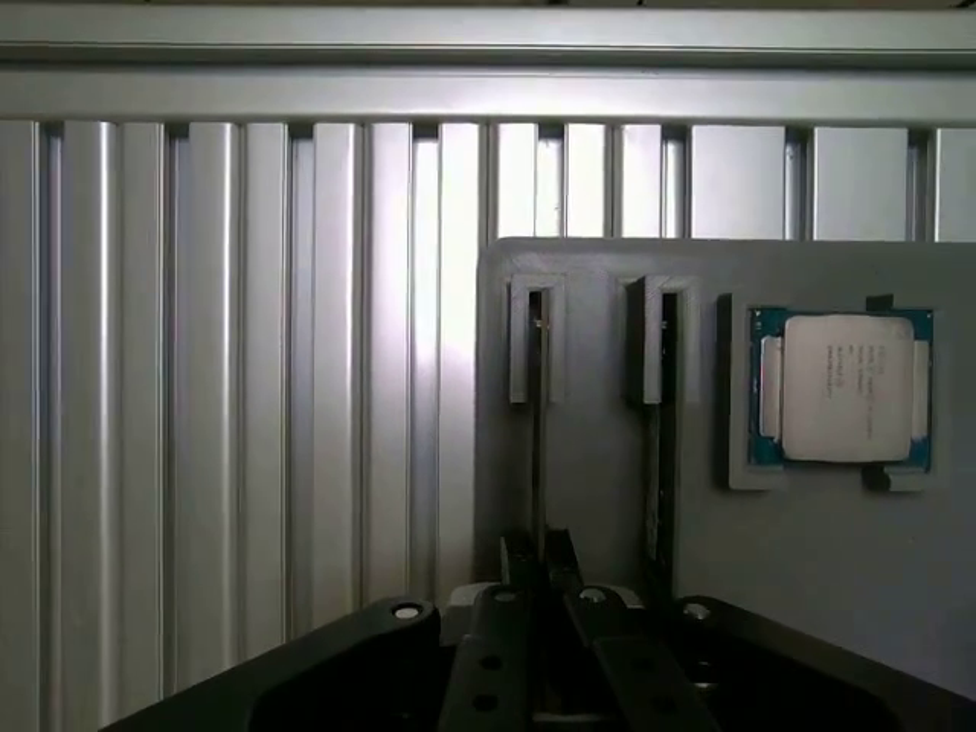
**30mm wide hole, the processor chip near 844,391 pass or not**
No

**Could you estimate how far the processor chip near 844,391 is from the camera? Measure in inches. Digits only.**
6.7

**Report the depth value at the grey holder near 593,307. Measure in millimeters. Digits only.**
184

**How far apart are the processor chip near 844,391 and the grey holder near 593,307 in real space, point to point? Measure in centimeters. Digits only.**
7.5

